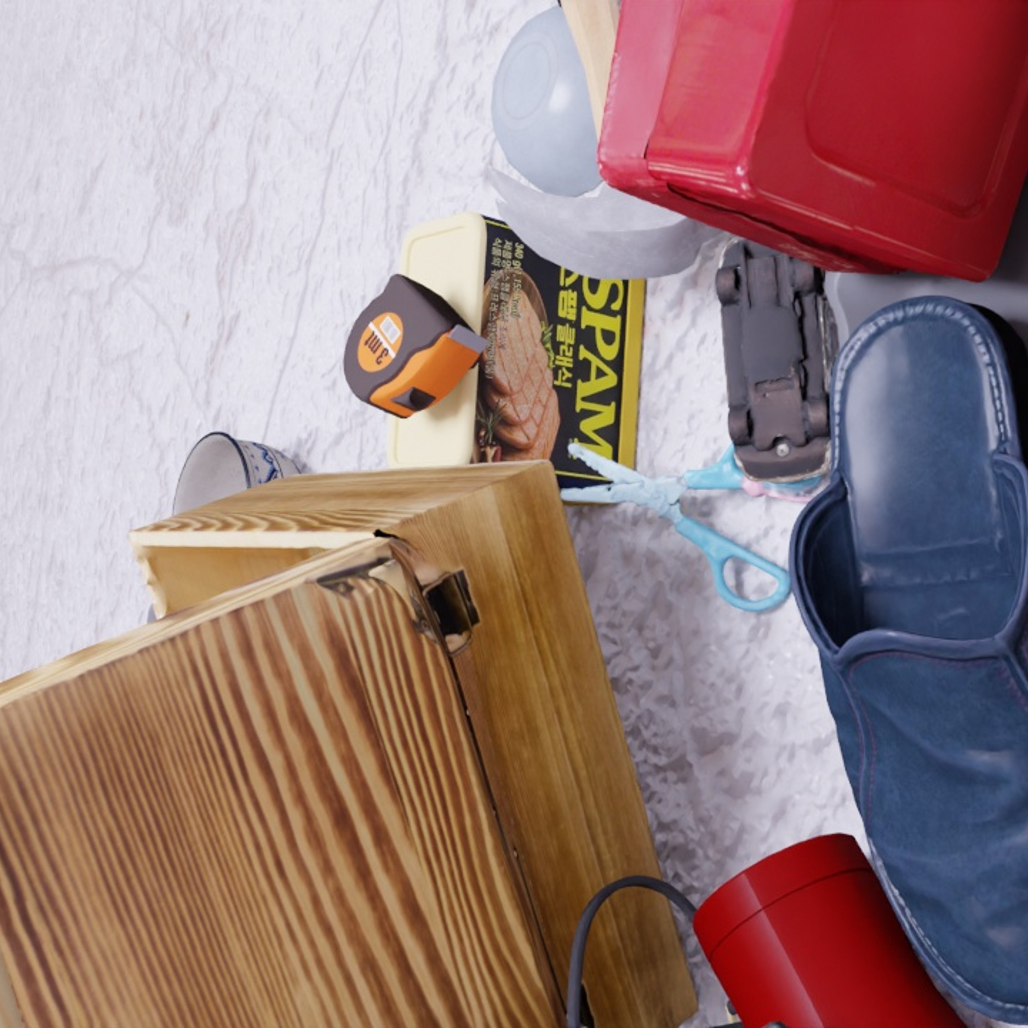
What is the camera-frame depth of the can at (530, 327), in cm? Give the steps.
Edge pixels: (488, 216), (488, 462)
Actual span parallel to the image plane ≈ 12.5 cm
Span in pixels = 462 - 216 = 246 px
Focal length ≈ 1310 px
Depth = focal length × actual span / span in pixels = 1310 × 12.5 / 246 = 66.6 cm
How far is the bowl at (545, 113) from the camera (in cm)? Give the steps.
Edge pixels: (538, 14), (578, 196)
Actual span parallel to the image plane ≈ 10.1 cm
Span in pixels = √((578 - 538)² + (196 - 14)²) = 186 px
Depth = focal length × actual span / span in pixels = 1310 × 10.1 / 186 = 71.1 cm
